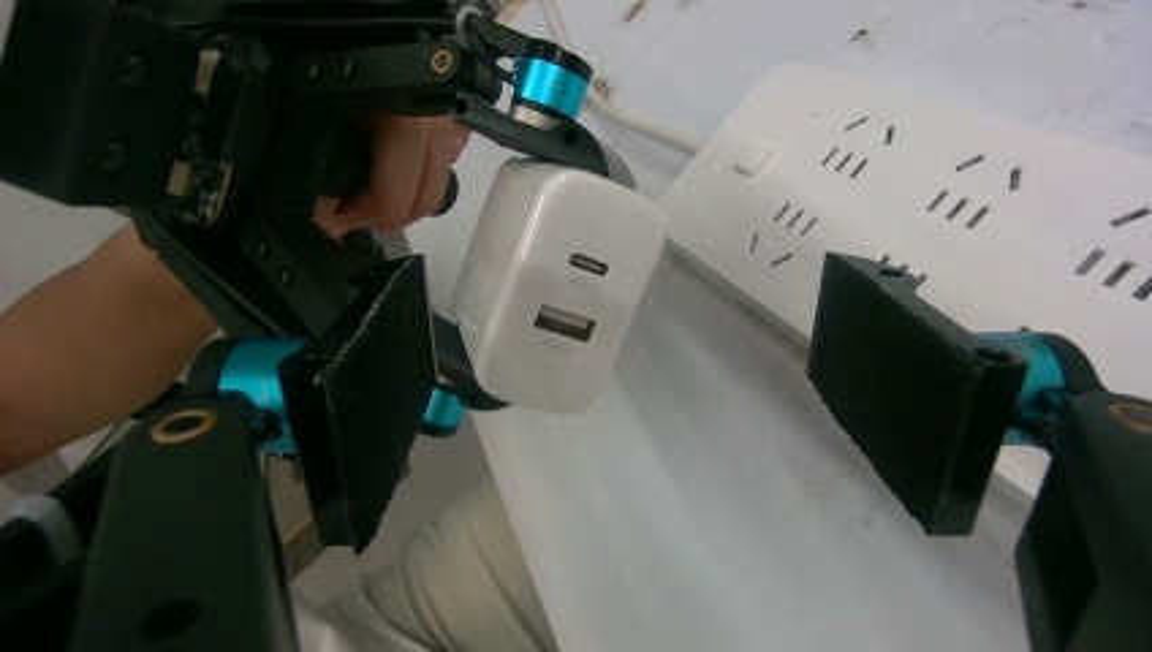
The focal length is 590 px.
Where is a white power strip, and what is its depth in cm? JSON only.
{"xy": [922, 175], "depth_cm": 18.3}
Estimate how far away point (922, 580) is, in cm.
16.5
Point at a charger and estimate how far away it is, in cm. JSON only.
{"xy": [558, 297], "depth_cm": 11.5}
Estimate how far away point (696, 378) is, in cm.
23.8
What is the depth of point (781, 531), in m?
0.19
